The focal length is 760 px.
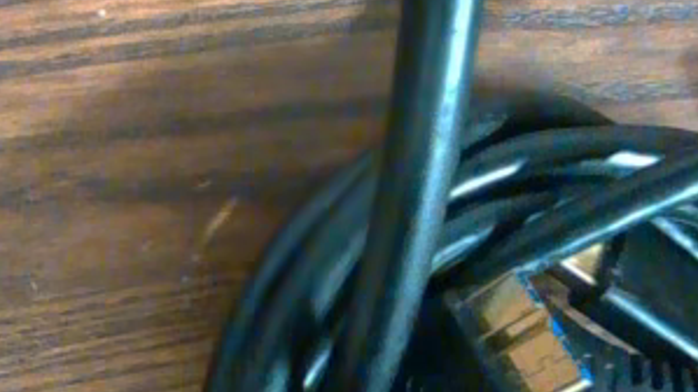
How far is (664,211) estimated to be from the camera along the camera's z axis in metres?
0.102

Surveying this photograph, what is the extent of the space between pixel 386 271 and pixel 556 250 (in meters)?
0.029

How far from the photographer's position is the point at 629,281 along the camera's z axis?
10.2cm

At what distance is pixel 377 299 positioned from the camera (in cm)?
8.0

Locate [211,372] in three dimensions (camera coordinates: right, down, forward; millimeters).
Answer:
(-17, 21, 89)

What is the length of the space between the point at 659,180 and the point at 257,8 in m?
0.056

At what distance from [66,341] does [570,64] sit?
0.083 m

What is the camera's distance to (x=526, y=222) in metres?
0.101

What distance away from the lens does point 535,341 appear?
92 mm

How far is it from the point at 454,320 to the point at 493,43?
4.3 cm

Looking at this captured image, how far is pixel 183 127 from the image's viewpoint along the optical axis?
10.0cm

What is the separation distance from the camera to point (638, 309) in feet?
0.333

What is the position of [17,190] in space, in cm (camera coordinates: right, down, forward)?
(-4.3, -0.1, 9.3)

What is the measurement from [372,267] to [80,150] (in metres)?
0.042

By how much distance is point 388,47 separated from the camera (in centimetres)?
11.0

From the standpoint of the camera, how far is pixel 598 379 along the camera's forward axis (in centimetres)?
9.6

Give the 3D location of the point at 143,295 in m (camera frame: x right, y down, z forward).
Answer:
(-0.028, 0.013, 0.099)

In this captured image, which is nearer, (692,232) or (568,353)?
(568,353)

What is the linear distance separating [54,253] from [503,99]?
0.066 m
